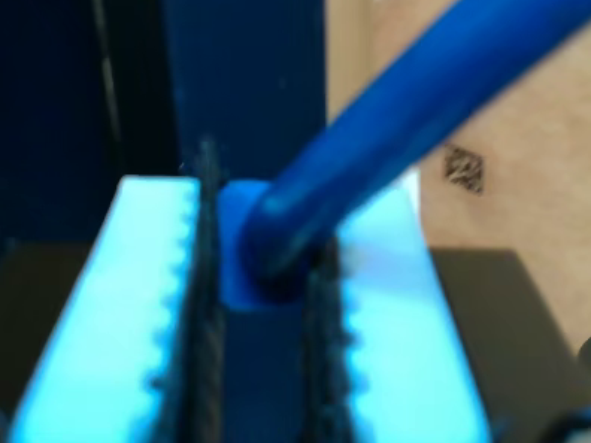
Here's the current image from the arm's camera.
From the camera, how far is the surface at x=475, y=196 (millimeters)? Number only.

374

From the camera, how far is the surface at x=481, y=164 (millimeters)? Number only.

363

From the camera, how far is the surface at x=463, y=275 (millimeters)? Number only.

89

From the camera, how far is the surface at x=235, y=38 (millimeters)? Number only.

466

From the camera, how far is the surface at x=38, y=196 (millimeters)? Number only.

467

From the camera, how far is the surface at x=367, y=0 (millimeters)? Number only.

364

